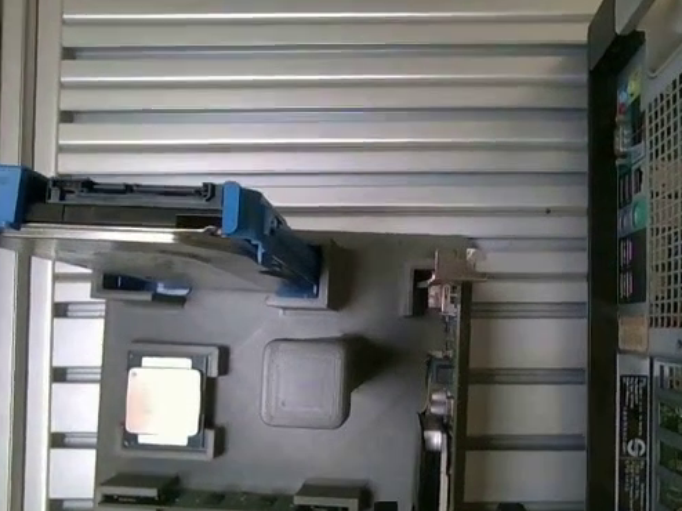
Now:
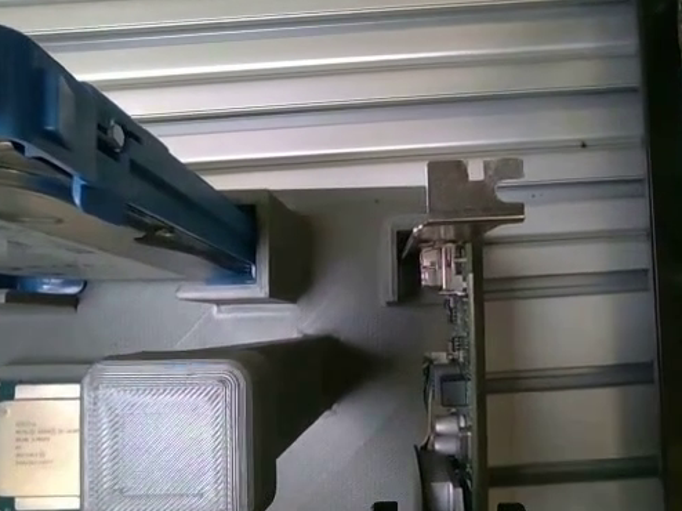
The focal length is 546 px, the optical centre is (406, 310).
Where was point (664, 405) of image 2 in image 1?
[590, 397]
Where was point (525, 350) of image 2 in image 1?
[497, 354]
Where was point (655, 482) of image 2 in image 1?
[581, 451]
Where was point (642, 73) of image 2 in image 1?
[589, 167]
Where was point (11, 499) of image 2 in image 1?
[136, 435]
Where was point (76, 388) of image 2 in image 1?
[187, 361]
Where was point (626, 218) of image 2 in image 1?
[574, 265]
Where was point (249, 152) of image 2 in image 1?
[310, 202]
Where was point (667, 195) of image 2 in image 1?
[600, 252]
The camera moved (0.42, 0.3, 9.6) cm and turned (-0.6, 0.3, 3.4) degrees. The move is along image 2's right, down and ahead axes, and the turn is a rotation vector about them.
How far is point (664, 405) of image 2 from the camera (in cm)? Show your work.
Same point in image 1: (590, 397)
Lens distortion: small
Without the rotation = (590, 397) rotated by (0.6, -0.3, -3.4) degrees = (591, 380)
Disparity in x = 591 − 664 = -73 px
Pixels from centre = 591 − 406 = 185 px
Depth = (focal length × move right − pixels from centre × move ahead) / disparity = (546 × 0.42 − 185 × 9.6) / (-73) = (229.32 − 1776) / (-73) = -1546.68 / (-73) = 21.2 cm
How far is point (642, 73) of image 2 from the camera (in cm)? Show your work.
Same point in image 1: (589, 167)
Lens distortion: small
Without the rotation = (589, 167) rotated by (0.6, -0.3, -3.4) degrees = (577, 151)
Disparity in y = 151 − 73 = 78 px
Pixels from centre = 151 − 310 = -159 px
Depth = (focal length × move down − pixels from centre × move ahead) / disparity = (546 × 0.3 − (-159) × 9.6) / 78 = (163.8 − (-1526.4)) / 78 = 1690.2 / 78 = 21.7 cm
